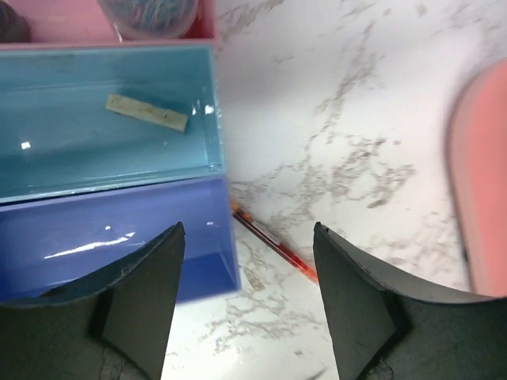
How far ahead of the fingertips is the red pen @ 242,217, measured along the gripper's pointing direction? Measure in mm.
71 millimeters in the pointing direction.
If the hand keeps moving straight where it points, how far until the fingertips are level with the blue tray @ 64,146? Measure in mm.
90 millimeters.
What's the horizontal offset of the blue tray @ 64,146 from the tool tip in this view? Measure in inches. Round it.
Probably 5 inches left.
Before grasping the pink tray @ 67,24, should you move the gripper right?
no
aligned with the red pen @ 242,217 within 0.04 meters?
no
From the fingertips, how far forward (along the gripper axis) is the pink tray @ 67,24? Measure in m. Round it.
That'd be 0.15 meters.
